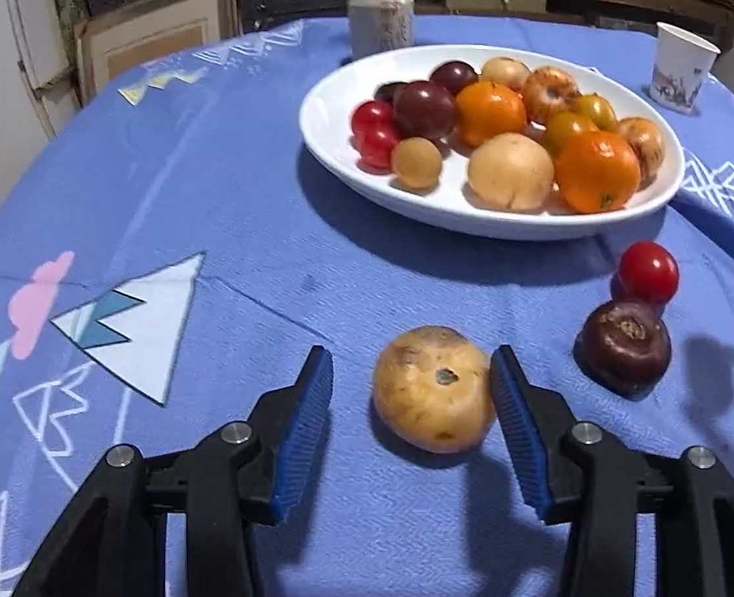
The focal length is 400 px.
the depth at the point at (307, 40) (cm)? Roughly is fine. Leave out the unit.
42
From this vantage point, how far off is the point at (122, 189) (cm)? Roughly is fine. Leave out the unit.
26
Which object, the point at (282, 439) or the point at (731, 275), has more distance to the camera?
point at (731, 275)
What's the as-the-crow-flies distance from the point at (196, 177) to the point at (122, 189) (cm)? Roughly is fine. Leave out the unit.
7
Looking at this photo, what's the depth of the point at (259, 531) (cm)? Roughly is fine. Leave out the unit.
12
How far is the point at (731, 275) to the point at (419, 295) (cm)? Roughly is fine. Leave out the unit.
19
